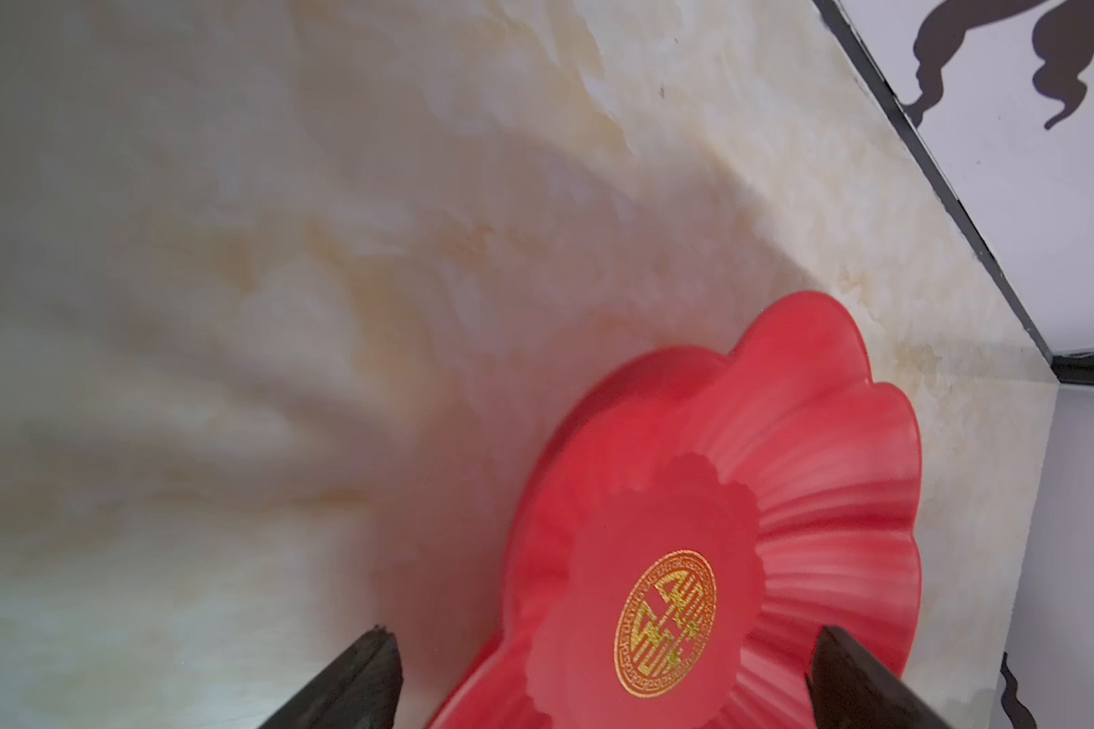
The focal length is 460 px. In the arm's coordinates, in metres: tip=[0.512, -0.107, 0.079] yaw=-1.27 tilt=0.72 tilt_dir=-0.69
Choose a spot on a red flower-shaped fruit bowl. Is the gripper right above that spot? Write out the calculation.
Red flower-shaped fruit bowl: pixel (714, 521)
Where the gripper would land: (484, 555)
Error right in the picture ≈ 0.103 m
Error up in the picture ≈ -0.011 m (as if seen from straight overhead; perspective puts the point's pixel above the landing spot)
Picture right, in the arm's axes = (cos(yaw), sin(yaw)) = (cos(-1.27), sin(-1.27)) = (0.296, -0.955)
Picture up, in the arm's axes = (-sin(yaw), cos(yaw)) = (0.955, 0.296)
Move = error right · picture right + error up · picture up = 0.103 · (0.296, -0.955) + (-0.011) · (0.955, 0.296) = (0.020, -0.102) m
Target = tip + move = (0.512, -0.107) + (0.020, -0.102) = (0.532, -0.209) m
Length of the move = √(0.020² + (-0.102)²) = 0.104 m
Lined up (within 0.02 m)? 0.104 ≥ 0.02, so no
